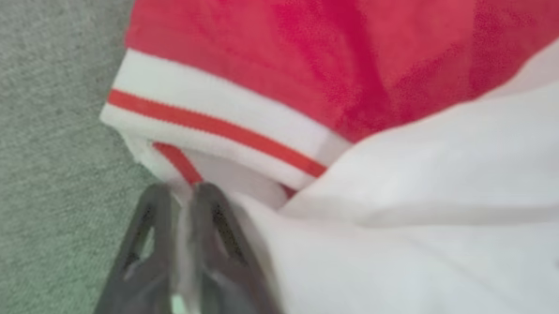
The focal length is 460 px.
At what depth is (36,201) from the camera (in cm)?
11.7

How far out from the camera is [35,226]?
4.62 inches

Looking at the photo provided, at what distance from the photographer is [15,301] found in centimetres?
11.7

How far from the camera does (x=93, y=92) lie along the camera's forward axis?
119mm

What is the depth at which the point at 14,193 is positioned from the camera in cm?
11.6

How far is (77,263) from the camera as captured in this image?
0.119 metres

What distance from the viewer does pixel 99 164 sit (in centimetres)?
11.9
